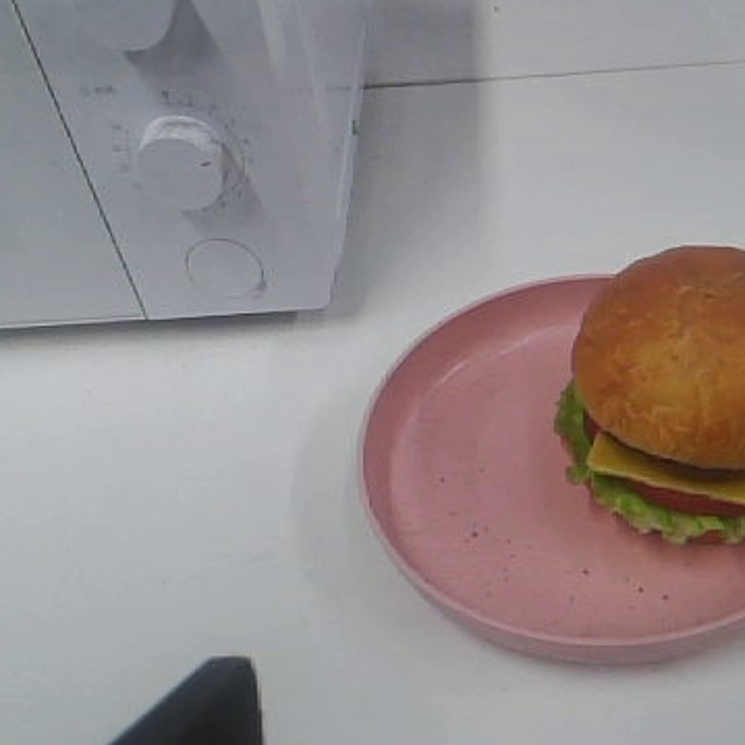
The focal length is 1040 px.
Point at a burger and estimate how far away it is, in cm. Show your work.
Pixel: (698, 407)
Opposite edges: (698, 247), (698, 540)
Span in the image = 540 - 247 = 293 px
Actual span ≈ 11.0 cm
Depth = focal length · actual span / span in the image = 1040 · 11.0 / 293 = 39.0 cm
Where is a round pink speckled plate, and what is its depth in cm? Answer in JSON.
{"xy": [507, 546], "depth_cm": 42.6}
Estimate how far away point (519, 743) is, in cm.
38.4
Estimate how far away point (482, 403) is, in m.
0.473
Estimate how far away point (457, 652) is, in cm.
40.9
